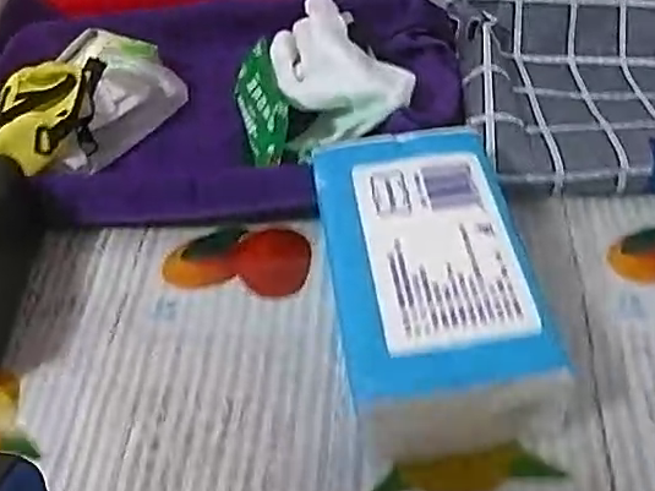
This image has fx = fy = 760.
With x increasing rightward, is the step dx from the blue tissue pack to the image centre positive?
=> no
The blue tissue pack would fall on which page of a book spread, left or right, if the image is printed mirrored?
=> left
